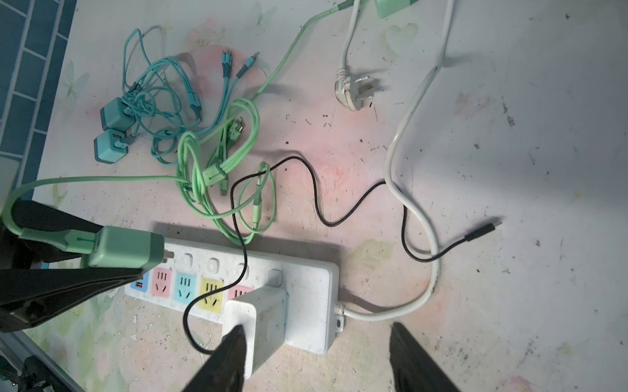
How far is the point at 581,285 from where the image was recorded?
180mm

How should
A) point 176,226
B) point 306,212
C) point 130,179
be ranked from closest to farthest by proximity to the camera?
point 306,212 → point 176,226 → point 130,179

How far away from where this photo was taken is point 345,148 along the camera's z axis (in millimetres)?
263

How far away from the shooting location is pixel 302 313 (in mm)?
227

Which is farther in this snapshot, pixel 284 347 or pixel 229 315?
pixel 284 347

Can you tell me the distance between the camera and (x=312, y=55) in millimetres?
293

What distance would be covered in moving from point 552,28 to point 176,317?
515mm

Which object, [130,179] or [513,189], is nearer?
[513,189]

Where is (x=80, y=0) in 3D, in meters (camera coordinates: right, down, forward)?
(-0.508, -0.399, 0.525)

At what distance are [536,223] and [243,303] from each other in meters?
0.253

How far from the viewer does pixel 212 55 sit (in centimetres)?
35.8

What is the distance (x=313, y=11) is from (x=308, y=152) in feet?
0.560

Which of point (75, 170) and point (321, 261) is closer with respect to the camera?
point (321, 261)

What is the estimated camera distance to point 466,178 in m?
0.217

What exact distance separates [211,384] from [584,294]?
266mm

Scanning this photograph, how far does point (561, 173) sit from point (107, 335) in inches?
24.32

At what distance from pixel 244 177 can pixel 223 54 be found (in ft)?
0.568

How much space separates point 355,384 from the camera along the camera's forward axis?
0.755ft

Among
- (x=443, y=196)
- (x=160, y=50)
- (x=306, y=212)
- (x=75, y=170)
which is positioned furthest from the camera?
(x=75, y=170)

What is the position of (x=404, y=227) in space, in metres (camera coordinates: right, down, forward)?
(0.089, 0.029, 0.226)

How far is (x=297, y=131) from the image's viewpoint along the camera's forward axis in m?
0.288

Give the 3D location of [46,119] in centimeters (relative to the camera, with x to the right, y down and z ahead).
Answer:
(-63.7, -17.1, 56.6)

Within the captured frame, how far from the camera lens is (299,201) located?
0.907 ft
